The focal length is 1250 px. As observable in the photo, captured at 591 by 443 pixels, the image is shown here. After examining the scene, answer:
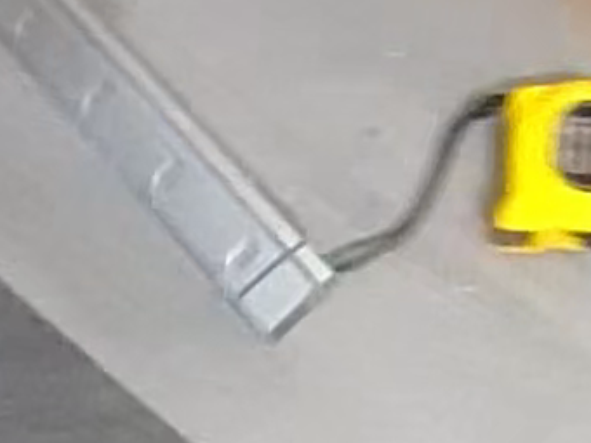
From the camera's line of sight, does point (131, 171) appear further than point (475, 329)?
No

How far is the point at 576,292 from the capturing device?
0.598 metres

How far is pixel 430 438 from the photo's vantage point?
0.576m

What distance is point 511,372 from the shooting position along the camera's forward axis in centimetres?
58.7

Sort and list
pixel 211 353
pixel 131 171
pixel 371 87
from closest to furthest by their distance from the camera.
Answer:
pixel 131 171
pixel 211 353
pixel 371 87

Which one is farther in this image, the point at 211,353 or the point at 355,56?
the point at 355,56

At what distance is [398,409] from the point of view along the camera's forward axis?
580 millimetres

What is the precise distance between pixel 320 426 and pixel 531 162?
0.157 metres

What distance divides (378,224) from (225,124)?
0.331 feet

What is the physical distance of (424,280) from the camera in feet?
1.960

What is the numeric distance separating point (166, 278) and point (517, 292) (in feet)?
0.553

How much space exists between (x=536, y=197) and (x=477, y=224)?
0.128 ft

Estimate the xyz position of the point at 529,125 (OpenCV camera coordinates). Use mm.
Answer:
(111, -45, 588)

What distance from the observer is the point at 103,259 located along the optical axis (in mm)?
613

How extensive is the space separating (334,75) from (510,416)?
8.03 inches

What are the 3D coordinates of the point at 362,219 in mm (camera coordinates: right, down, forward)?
(33, -1, 619)

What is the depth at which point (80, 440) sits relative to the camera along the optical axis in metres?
0.591

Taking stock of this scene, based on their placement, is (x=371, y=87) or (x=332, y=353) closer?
(x=332, y=353)

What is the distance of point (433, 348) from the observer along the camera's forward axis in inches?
23.16

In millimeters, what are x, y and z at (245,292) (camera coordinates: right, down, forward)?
(-20, 29, 506)

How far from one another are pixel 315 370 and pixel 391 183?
0.105 meters

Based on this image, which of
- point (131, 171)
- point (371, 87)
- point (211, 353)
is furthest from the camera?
point (371, 87)

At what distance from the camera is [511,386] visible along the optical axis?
0.585 meters
